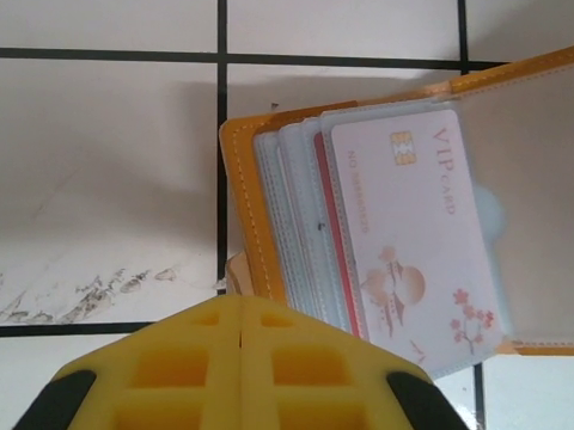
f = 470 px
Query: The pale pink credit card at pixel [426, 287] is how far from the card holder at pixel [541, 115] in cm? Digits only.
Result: 7.0
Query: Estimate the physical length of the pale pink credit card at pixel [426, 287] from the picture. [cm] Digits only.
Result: 8.9
